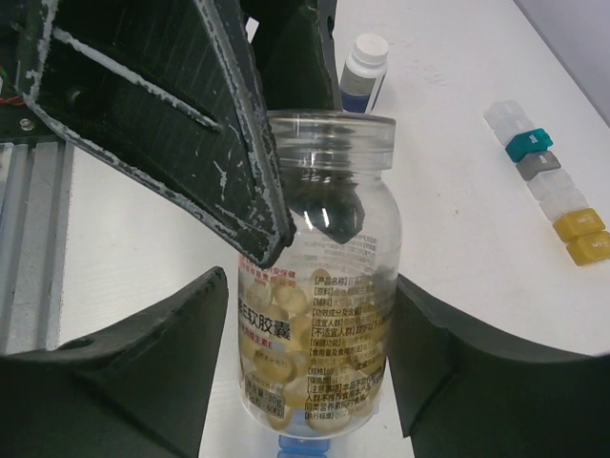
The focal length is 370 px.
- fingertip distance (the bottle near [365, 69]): 0.345 m
